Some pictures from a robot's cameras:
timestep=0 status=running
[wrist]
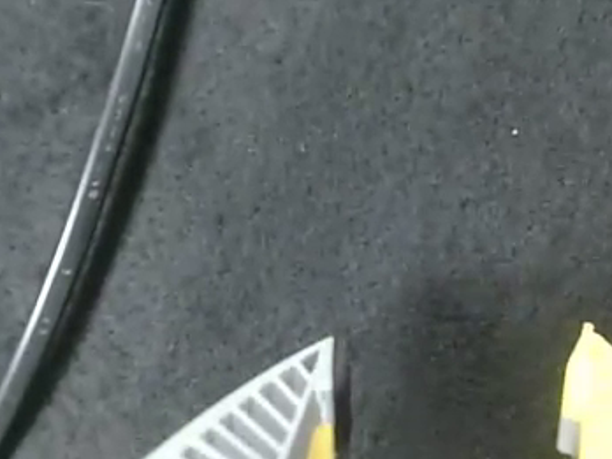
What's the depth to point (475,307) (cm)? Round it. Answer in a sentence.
The range from the camera to point (475,307) is 15 cm.
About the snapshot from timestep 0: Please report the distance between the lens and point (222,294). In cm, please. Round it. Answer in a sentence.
The distance between the lens and point (222,294) is 15 cm.
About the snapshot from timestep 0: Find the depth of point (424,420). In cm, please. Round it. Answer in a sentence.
As far as I can tell, point (424,420) is 15 cm from the camera.
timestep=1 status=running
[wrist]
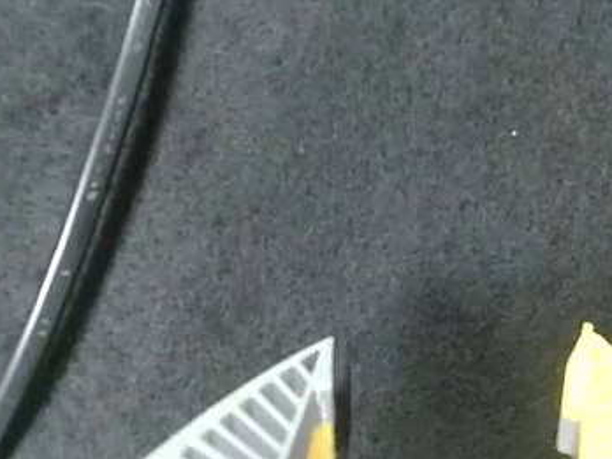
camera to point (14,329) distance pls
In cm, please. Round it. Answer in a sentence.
From where the picture was taken, point (14,329) is about 15 cm away.
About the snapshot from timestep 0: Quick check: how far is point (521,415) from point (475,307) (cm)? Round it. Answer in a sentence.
Point (521,415) and point (475,307) sit about 2 cm from each other.
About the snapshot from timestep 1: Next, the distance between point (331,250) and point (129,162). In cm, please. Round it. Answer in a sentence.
The estimated distance from point (129,162) to point (331,250) is 4 cm.
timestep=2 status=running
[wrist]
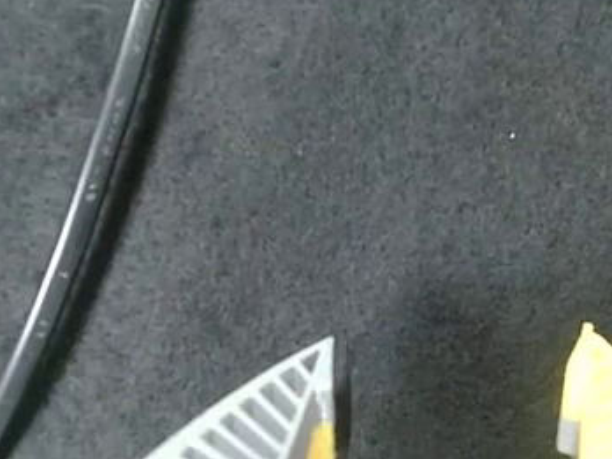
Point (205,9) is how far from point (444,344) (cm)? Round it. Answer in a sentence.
Going straight from point (444,344) to point (205,9) covers 8 cm.
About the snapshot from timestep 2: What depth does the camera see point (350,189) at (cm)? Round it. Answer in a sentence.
The distance from the camera to point (350,189) is 15 cm.
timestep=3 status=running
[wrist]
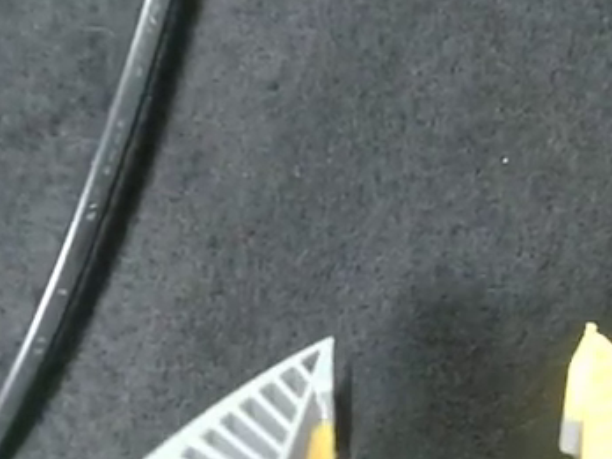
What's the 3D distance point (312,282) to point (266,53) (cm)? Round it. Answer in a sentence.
The estimated distance from point (266,53) to point (312,282) is 4 cm.
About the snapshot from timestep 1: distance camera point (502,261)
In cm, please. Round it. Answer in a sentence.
Point (502,261) lies at roughly 15 cm from the camera.
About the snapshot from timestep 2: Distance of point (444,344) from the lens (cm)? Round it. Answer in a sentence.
The distance between the lens and point (444,344) is 15 cm.
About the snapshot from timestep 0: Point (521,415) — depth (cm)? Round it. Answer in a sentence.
The distance between the lens and point (521,415) is 15 cm.
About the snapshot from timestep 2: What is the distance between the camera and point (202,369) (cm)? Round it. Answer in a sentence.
Point (202,369) appears at a camera distance of 15 cm.
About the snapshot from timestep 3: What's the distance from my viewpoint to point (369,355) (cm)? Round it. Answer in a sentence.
The distance between the lens and point (369,355) is 15 cm.
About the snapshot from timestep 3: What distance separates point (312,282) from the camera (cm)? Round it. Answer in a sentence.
The depth at point (312,282) is 15 cm.
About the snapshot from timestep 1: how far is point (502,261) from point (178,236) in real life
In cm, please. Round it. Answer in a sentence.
Between point (178,236) and point (502,261), the distance is 6 cm.
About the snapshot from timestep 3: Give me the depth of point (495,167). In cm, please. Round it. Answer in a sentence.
The distance between the lens and point (495,167) is 15 cm.
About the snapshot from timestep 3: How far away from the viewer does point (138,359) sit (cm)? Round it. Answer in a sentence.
Seen from the camera, point (138,359) lies at a depth of 15 cm.
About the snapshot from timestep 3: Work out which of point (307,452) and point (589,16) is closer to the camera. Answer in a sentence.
Out of point (307,452) and point (589,16), closest to the camera is point (307,452).
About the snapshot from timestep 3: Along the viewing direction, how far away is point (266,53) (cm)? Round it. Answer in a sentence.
Relative to the camera, point (266,53) sits at a depth of 15 cm.
